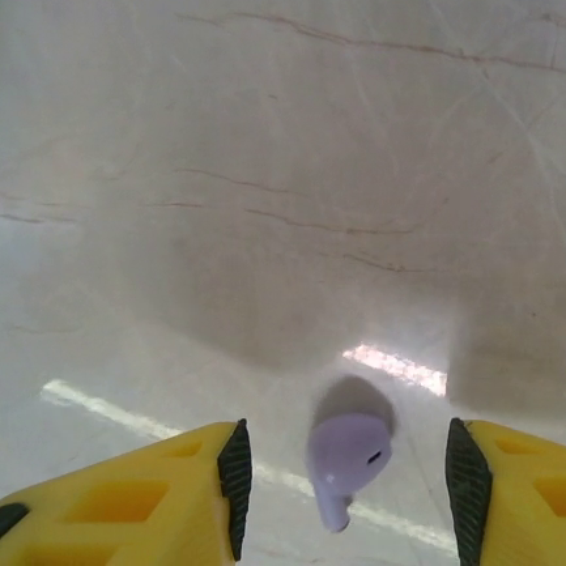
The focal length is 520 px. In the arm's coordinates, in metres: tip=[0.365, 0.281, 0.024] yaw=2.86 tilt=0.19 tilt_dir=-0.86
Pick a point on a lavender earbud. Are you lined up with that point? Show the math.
Lavender earbud: at (349, 447)
Where the gripper would land: (354, 414)
Gap right in the picture ~ -0.001 m
Gap up in the picture ~ -0.005 m
Picture right, in the arm's axes = (cos(yaw), sin(yaw)) = (cos(2.86), sin(2.86)) = (-0.961, 0.278)
Picture up, in the arm's axes = (-sin(yaw), cos(yaw)) = (-0.278, -0.961)
Move = gap right * picture right + gap up * picture up = -0.001 * (-0.961, 0.278) + (-0.005) * (-0.278, -0.961) = (0.002, 0.005) m
Target = tip + move = (0.365, 0.281) + (0.002, 0.005) = (0.367, 0.286) m
Distance to move = sqrt(0.002**2 + 0.005**2) = 0.005 m
Lined up (within 0.02 m)? 0.005 < 0.02, so yes
